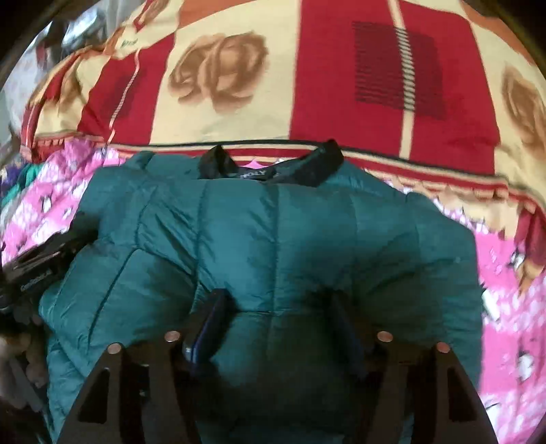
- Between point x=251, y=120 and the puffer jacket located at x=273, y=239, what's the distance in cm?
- 20.6 cm
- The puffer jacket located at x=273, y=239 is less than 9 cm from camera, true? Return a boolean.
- false
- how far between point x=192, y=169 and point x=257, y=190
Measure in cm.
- 15.0 cm
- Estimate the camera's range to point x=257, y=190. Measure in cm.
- 13.4 cm
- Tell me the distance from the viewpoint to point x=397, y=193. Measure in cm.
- 19.1 cm
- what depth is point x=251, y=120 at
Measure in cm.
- 24.7 cm
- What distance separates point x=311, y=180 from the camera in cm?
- 20.1 cm
